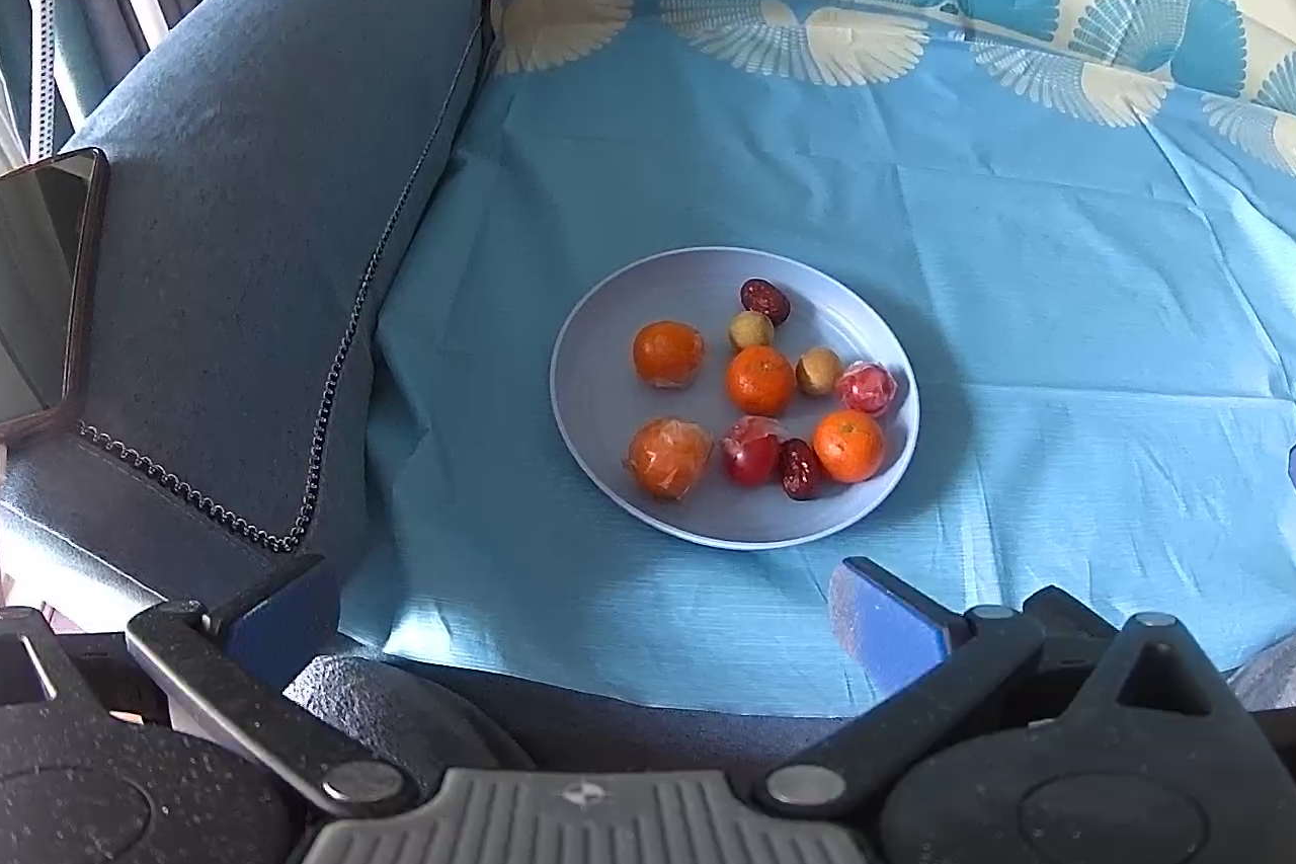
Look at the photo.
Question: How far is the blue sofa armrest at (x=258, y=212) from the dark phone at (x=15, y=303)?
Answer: distance from the blue sofa armrest to the dark phone is roughly 0.128 metres

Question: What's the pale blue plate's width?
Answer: Measured across, the pale blue plate comes to 0.196 metres.

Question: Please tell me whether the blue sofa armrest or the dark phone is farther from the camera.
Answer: Of the pair the blue sofa armrest and the dark phone, the one farther out is the blue sofa armrest.

